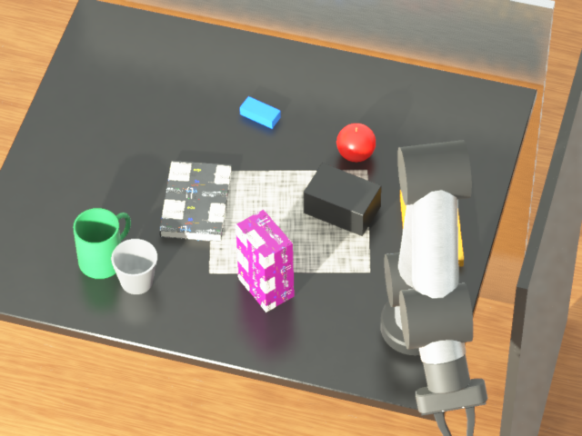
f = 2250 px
If I'm looking through this camera, how far away is the spot at (125,289), in centimetres?

433 centimetres from the camera.

I want to know how far the box at pixel (265,260) is from the camera. (Unit: centimetres)

Depth: 416 centimetres.

Measure the cup at pixel (135,265) to the block at pixel (260,112), straight line. (Unit: centimetres)

Roughly 45 centimetres.

Guess how far the cup at pixel (135,265) is from the lens. (Unit: centimetres)

It's 435 centimetres away.

